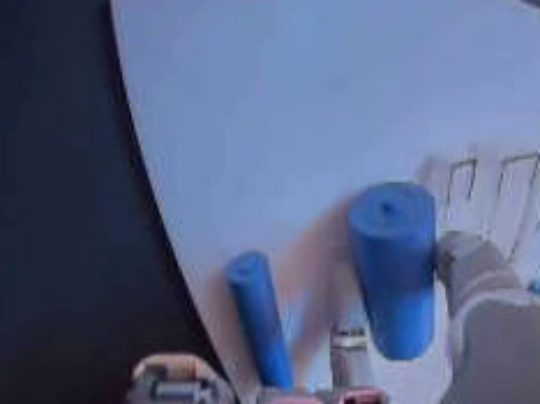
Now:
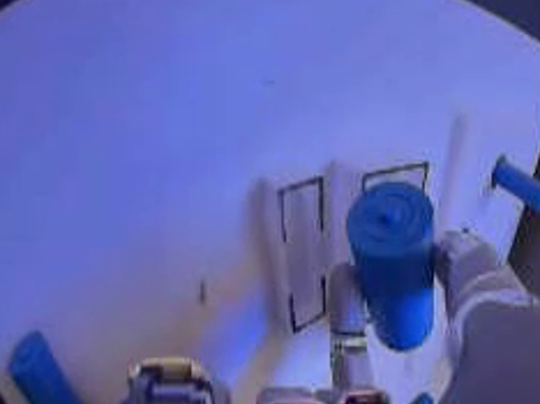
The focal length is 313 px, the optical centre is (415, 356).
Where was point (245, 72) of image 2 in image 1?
[442, 71]
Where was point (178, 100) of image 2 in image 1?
[402, 83]
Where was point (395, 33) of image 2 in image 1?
[525, 50]
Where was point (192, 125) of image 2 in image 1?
[407, 104]
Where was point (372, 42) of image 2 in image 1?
[512, 57]
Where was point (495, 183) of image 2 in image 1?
out of view
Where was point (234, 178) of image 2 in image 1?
[425, 150]
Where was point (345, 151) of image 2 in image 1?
[488, 139]
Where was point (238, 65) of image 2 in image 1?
[439, 65]
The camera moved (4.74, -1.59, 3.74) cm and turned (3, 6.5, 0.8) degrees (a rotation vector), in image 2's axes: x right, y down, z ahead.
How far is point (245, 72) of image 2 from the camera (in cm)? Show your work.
Match in image 1: (442, 71)
Lens distortion: too large to triangulate
Depth ≈ 6.9 cm
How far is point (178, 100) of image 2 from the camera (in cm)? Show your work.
Match in image 1: (402, 83)
Lens distortion: too large to triangulate
Depth ≈ 5.9 cm
